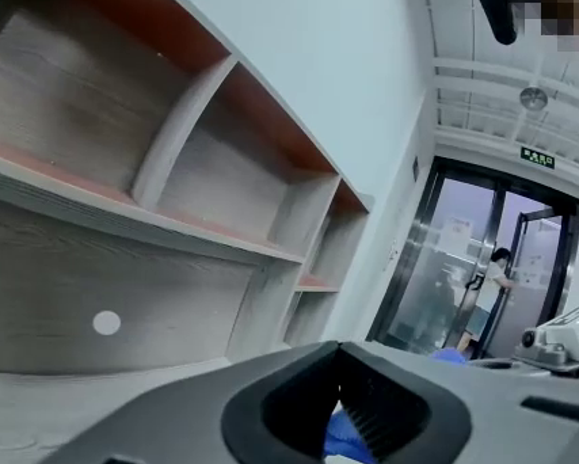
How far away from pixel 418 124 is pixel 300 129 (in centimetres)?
148.2

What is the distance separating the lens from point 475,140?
1.436 m

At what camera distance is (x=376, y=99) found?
708 mm

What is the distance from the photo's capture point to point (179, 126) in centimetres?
21.7

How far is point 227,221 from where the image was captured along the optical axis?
435 mm

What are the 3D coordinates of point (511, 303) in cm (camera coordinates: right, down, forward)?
(218.8, 70.6, 122.3)

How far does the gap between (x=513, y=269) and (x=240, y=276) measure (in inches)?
98.99

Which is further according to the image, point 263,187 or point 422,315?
point 422,315

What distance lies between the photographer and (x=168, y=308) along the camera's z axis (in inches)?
15.24

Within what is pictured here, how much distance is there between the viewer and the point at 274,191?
504 millimetres

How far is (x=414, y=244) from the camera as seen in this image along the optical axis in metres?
1.987

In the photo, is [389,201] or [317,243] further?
[389,201]

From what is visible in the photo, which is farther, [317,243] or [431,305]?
[431,305]

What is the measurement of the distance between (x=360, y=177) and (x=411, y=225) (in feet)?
5.323

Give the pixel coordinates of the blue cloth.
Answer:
[343,433]

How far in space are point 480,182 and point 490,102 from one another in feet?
3.093

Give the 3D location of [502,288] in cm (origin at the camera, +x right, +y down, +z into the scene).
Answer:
(212.3, 55.7, 132.7)

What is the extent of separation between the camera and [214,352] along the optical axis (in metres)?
0.490
